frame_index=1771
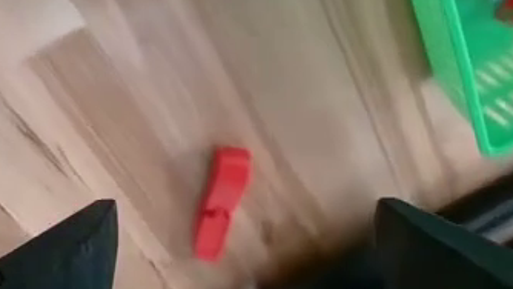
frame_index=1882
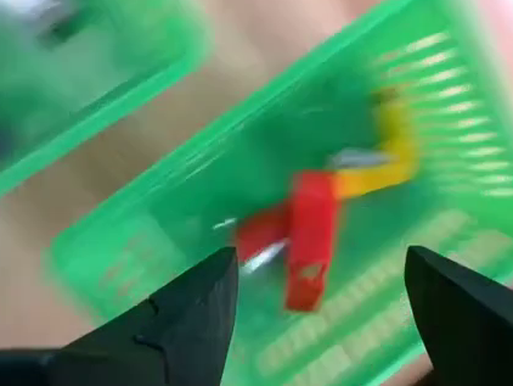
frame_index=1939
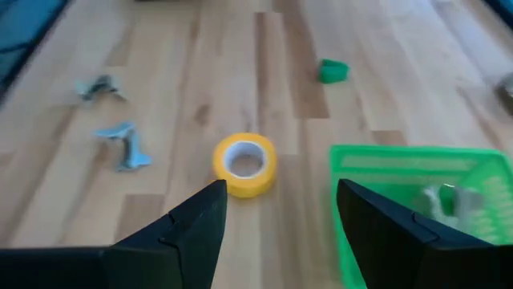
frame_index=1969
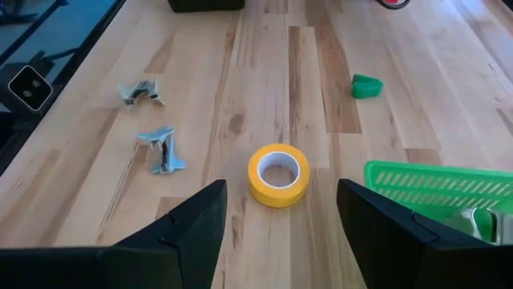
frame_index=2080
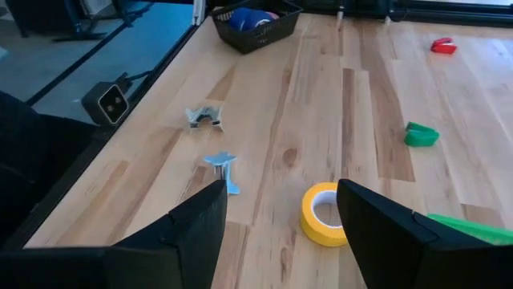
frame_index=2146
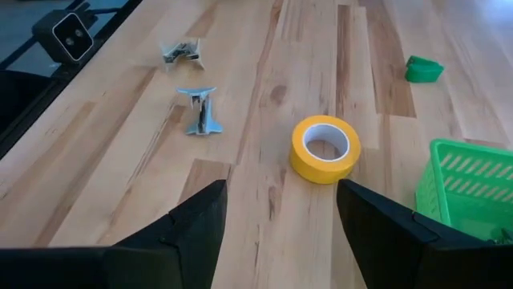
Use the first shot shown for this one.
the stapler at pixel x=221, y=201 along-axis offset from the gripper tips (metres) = 0.149
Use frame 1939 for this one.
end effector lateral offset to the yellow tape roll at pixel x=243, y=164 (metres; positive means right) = -0.030
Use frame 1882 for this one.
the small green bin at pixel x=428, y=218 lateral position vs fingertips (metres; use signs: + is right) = 0.059
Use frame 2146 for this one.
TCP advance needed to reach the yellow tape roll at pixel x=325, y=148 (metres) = 0.146
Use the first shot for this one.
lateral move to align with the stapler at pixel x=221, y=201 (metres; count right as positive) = -0.003
